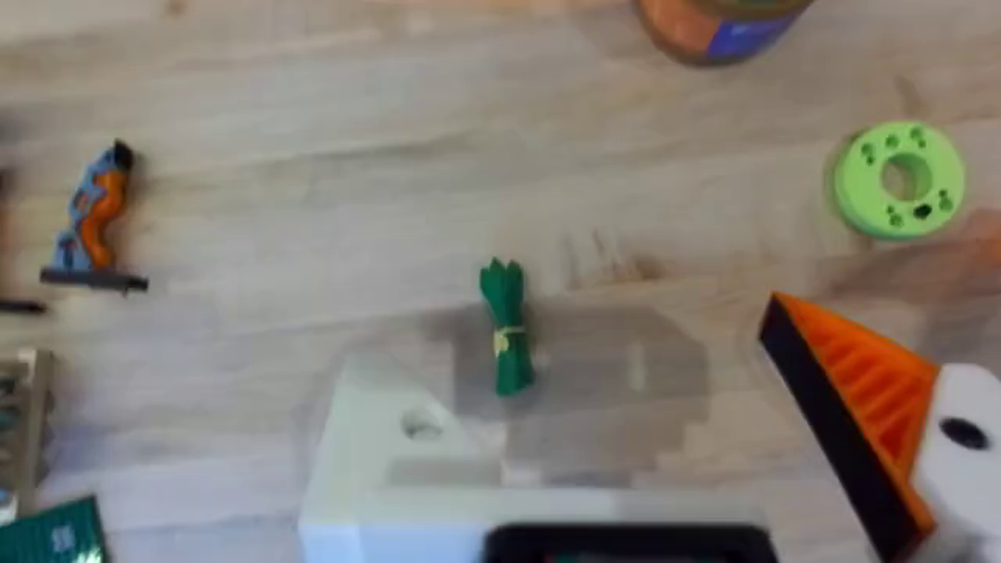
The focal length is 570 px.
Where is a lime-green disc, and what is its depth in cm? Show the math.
Pixel: (904, 146)
Edges: (898, 122), (898, 238)
Span in the image = 238 - 122 = 116 px
Actual span: about 8.9 cm
Depth = focal length * actual span / span in the image = 570 * 8.9 / 116 = 43.7 cm
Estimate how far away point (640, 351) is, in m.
0.442
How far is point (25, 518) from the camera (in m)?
0.440
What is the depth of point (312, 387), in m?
0.450
